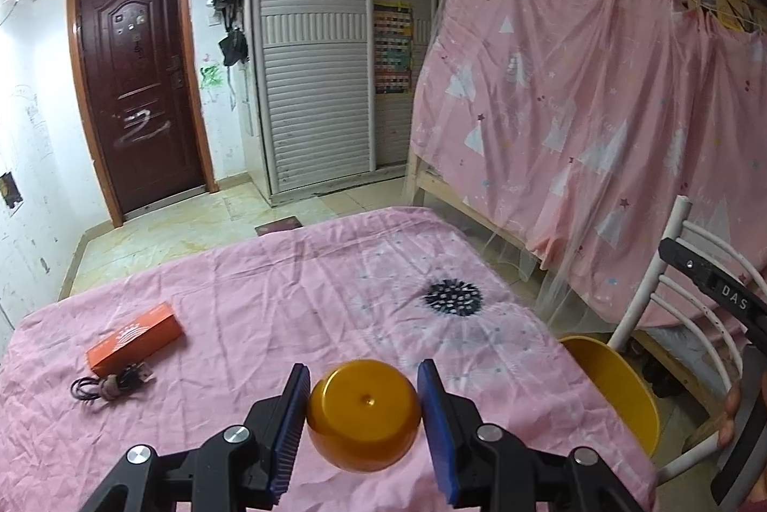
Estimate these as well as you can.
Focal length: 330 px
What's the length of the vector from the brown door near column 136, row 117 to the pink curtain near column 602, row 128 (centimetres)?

274.1 centimetres

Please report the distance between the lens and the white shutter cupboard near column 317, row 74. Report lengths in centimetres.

167.0 centimetres

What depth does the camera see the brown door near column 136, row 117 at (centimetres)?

175.2 centimetres

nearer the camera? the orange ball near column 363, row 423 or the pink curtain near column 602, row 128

The orange ball

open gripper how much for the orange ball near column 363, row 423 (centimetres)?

3.7 centimetres

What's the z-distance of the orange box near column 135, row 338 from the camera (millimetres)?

224 millimetres

